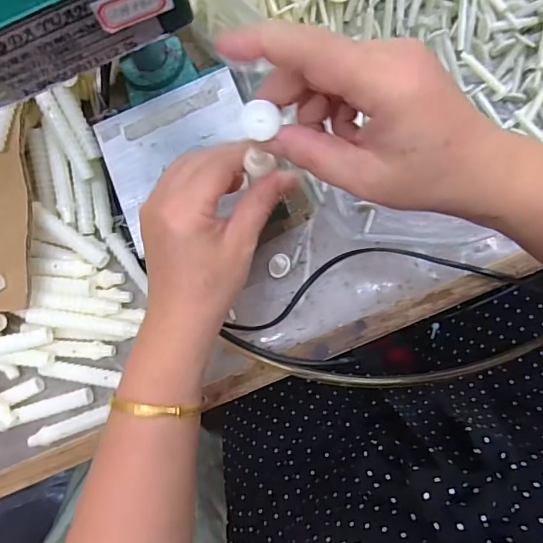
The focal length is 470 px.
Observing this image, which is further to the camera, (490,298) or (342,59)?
(490,298)

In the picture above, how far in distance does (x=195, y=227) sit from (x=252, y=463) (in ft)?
0.992

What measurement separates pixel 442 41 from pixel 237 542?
47.3 cm

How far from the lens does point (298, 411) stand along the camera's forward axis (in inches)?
18.29

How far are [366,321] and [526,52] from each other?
9.95 inches

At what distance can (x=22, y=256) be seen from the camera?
0.376m

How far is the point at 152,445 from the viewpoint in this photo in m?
0.265

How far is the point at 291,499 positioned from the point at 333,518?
9.2cm

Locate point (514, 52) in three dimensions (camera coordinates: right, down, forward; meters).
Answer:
(0.195, -0.175, 0.379)

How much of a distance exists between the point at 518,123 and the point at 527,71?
0.146 ft

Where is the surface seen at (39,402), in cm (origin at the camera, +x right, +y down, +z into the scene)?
(-19.6, 11.1, 40.0)

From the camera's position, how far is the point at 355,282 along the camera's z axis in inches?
15.55

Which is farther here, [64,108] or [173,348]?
[64,108]

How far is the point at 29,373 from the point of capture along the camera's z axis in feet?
1.357

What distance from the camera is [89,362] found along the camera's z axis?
0.402 metres

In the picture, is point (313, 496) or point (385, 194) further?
point (313, 496)

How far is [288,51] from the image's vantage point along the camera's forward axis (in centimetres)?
18.7

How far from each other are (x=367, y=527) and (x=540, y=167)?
0.237 meters

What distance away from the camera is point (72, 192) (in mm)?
412

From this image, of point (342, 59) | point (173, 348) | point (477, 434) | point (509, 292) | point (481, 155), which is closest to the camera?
point (342, 59)

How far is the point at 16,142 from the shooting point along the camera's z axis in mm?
375

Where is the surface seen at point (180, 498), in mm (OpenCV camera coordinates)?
(-54, 135, 283)

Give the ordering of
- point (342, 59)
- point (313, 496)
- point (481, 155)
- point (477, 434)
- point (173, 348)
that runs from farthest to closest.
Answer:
point (313, 496), point (477, 434), point (173, 348), point (481, 155), point (342, 59)
